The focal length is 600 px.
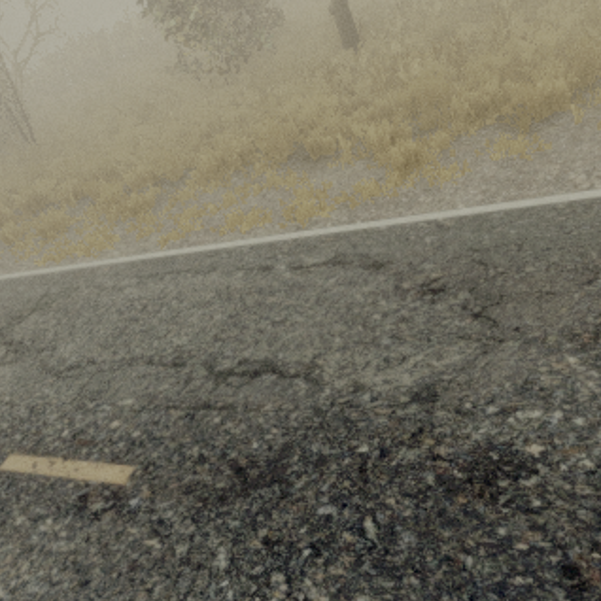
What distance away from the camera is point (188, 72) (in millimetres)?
16194

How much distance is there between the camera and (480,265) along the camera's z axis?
5.35m

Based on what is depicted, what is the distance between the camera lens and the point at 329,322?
17.5 ft

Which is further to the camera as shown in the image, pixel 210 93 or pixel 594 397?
pixel 210 93

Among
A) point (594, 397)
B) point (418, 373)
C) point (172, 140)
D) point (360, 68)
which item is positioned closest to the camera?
point (594, 397)

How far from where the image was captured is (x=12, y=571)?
4.02 m

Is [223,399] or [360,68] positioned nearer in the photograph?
[223,399]

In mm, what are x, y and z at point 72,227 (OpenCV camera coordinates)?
(-4165, -1297, 10804)

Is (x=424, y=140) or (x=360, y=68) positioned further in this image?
(x=360, y=68)

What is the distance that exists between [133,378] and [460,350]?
117 inches

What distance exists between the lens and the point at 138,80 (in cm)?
1899

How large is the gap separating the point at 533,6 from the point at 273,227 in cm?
710

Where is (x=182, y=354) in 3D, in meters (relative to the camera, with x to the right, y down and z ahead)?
(-1.14, 0.52, 5.65)

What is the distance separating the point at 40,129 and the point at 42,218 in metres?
10.9

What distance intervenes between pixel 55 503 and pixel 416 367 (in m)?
2.96

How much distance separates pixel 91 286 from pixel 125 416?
10.6 feet

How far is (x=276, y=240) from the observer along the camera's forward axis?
283 inches

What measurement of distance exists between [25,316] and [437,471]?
6.10 m

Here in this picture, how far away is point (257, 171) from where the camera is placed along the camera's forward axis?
31.9ft

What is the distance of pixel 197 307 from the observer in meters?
6.37

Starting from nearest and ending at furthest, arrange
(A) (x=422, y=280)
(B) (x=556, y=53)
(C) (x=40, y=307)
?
(A) (x=422, y=280) → (C) (x=40, y=307) → (B) (x=556, y=53)

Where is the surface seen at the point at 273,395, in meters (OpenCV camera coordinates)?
(-0.23, 0.76, 4.72)

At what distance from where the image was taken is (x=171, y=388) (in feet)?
17.2
